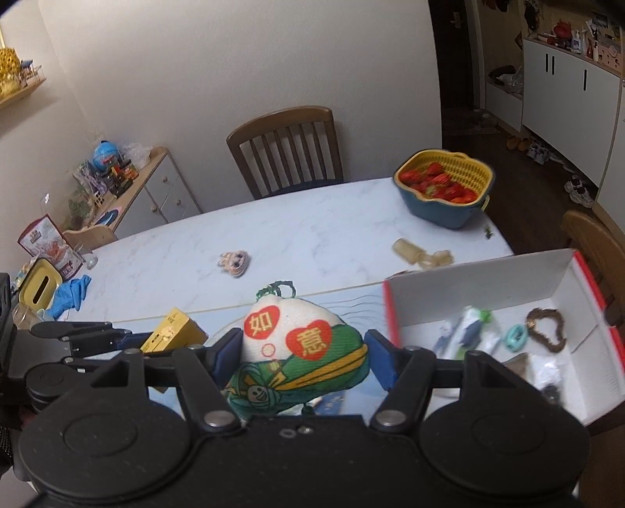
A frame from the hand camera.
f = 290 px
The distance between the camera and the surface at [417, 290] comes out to 33 cm.
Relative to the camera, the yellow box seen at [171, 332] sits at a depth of 22 cm.
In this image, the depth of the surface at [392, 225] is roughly 53 cm.
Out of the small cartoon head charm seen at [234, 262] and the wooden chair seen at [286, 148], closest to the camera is the small cartoon head charm.
